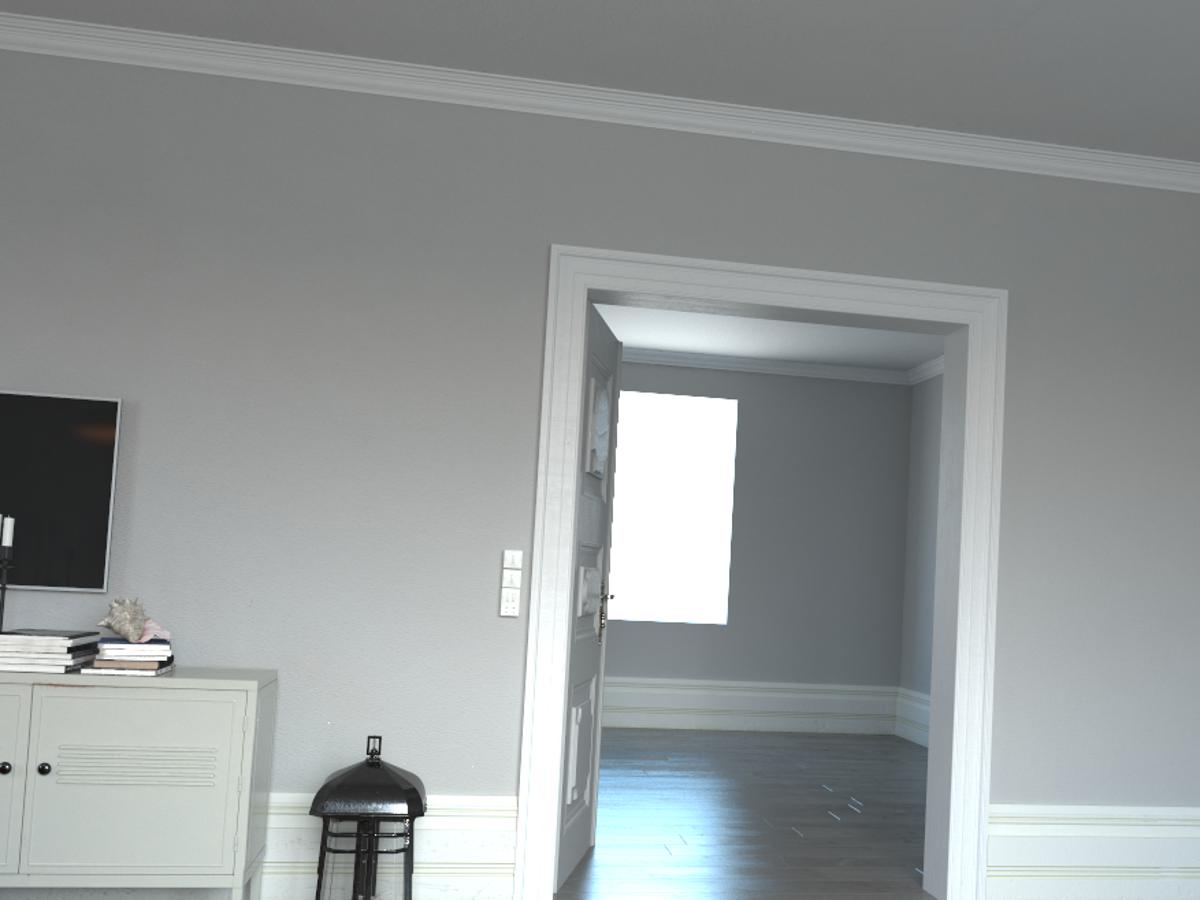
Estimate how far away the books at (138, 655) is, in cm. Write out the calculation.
Edges: (98, 653), (171, 655)
Actual span ≈ 21.1 cm
Span in the image = √((171 − 98)² + (655 − 653)²) = 73 px
Focal length ≈ 1210 px
Distance = focal length × actual span / span in the image = 1210 × 21.1 / 73 = 349.7 cm
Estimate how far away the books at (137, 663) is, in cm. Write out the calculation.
Edges: (92, 663), (172, 663)
Actual span ≈ 23.0 cm
Span in the image = 172 − 92 = 80 px
Distance = focal length × actual span / span in the image = 1210 × 23.0 / 80 = 347.9 cm
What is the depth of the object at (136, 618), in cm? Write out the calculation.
Edges: (109, 606), (170, 640)
Actual span ≈ 20.1 cm
Span in the image = √((170 − 109)² + (640 − 606)²) = 70 px
Distance = focal length × actual span / span in the image = 1210 × 20.1 / 70 = 347.4 cm
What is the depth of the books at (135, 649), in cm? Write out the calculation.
Edges: (98, 649), (171, 649)
Actual span ≈ 21.0 cm
Span in the image = 171 − 98 = 73 px
Distance = focal length × actual span / span in the image = 1210 × 21.0 / 73 = 348.1 cm
